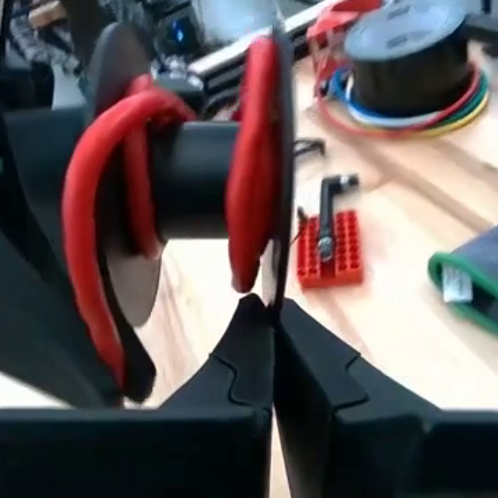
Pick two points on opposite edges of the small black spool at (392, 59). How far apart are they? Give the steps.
True size ≈ 9.7 cm
Edge pixels: (352, 65), (466, 50)
Apparent size = sqrt((466 - 352)^2 + (65 - 50)^2) = 115 px
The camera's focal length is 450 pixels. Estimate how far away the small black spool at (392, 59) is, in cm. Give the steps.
Distance from the camera = focal length * true size / apparent size = 450 * 9.7 / 115 = 38.0 cm
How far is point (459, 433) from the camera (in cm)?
3.5
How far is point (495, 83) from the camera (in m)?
0.425
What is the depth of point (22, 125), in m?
0.117
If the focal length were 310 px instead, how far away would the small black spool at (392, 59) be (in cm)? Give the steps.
Distance from the camera = focal length * true size / apparent size = 310 * 9.7 / 115 = 26.1 cm
